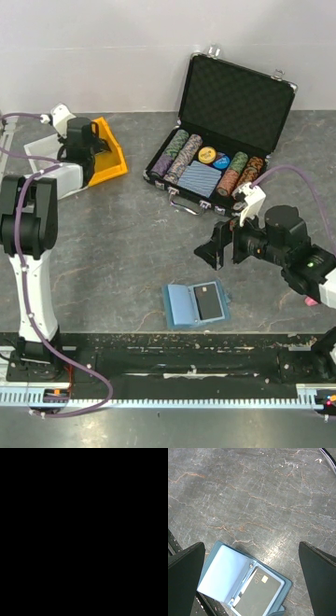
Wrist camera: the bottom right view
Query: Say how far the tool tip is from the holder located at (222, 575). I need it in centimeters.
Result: 16.6
